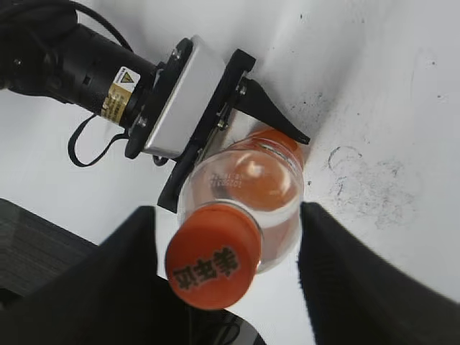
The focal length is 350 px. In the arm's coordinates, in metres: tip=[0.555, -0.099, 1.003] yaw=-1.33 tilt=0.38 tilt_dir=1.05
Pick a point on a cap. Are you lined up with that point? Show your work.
Cap: pixel (213, 256)
Spot straight below the gripper: (228, 232)
Gap right in the picture: about 0.000 m
Gap up in the picture: about 0.000 m
Picture right, in the arm's axes = (cos(yaw), sin(yaw)) = (cos(-1.33), sin(-1.33)) = (0.238, -0.971)
Picture up, in the arm's axes = (-sin(yaw), cos(yaw)) = (0.971, 0.238)
Move = gap right * picture right + gap up * picture up = 0.000 * (0.238, -0.971) + 0.000 * (0.971, 0.238) = (0.000, 0.000) m
New position = tip + move = (0.555, -0.099) + (0.000, 0.000) = (0.555, -0.099) m
Length of the move = sqrt(0.000^2 + 0.000^2) = 0.000 m
Lined up (within 0.02 m)? 0.000 < 0.02, so yes
